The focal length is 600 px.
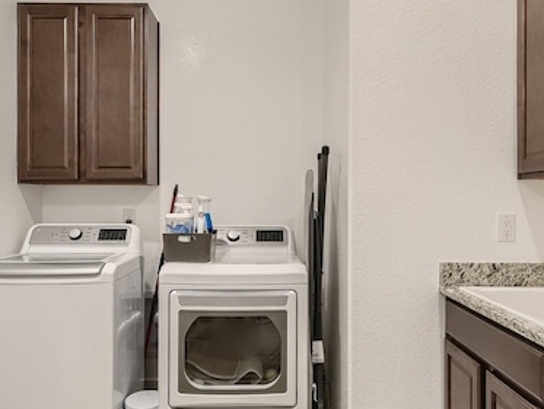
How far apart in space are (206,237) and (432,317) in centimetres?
116

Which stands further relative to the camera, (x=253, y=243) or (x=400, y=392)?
(x=253, y=243)

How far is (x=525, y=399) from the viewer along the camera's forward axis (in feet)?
5.78

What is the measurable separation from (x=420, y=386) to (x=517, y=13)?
163cm

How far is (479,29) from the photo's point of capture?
8.49 ft

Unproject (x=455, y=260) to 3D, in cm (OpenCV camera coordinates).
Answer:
(79, 24, 259)

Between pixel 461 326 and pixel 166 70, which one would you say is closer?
pixel 461 326

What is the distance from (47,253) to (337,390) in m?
1.75

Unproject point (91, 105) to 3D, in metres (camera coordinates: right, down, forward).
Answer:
(-1.04, -0.56, 3.44)

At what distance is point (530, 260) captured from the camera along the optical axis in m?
2.58

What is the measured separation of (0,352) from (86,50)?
1728mm

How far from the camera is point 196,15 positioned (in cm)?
385

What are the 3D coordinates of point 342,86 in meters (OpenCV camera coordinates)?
(0.33, -0.56, 2.88)

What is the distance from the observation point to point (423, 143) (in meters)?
2.59

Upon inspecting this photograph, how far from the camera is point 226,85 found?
12.7 feet

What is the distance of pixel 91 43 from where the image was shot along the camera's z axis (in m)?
3.43

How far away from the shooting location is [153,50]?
12.1 feet

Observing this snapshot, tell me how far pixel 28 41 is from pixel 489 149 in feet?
8.40

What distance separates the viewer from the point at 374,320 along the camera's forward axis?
102 inches

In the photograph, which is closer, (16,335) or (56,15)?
(16,335)

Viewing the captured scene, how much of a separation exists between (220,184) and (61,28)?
51.4 inches
